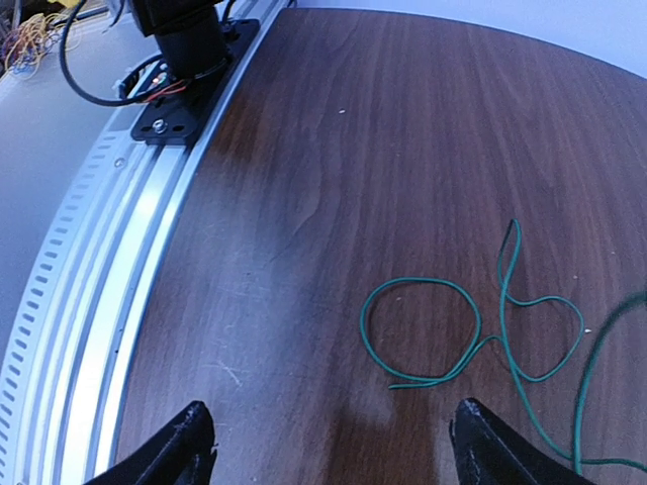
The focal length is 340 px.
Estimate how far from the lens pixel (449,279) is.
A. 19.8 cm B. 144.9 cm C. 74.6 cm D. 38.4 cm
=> A. 19.8 cm
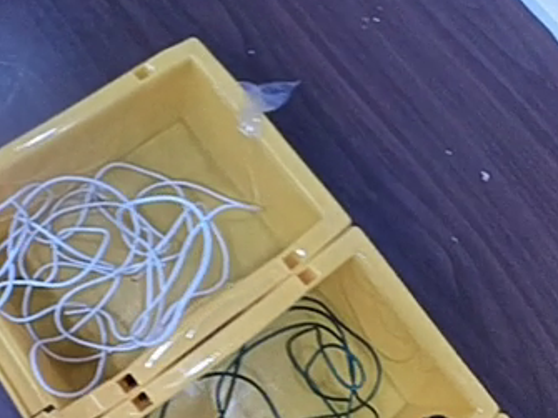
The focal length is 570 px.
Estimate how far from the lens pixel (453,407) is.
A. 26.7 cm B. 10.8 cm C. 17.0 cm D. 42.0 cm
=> A. 26.7 cm
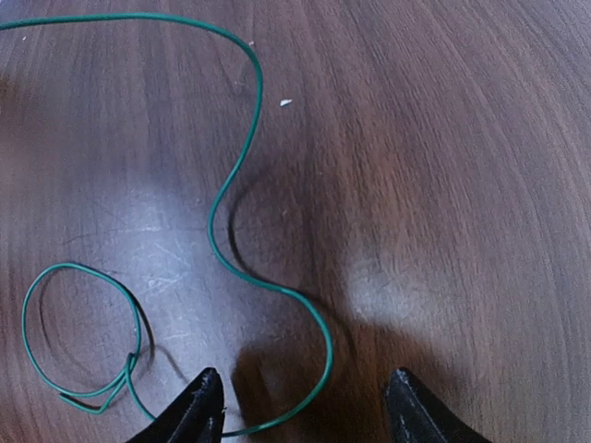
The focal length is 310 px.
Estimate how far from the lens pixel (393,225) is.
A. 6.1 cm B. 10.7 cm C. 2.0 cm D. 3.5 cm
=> B. 10.7 cm
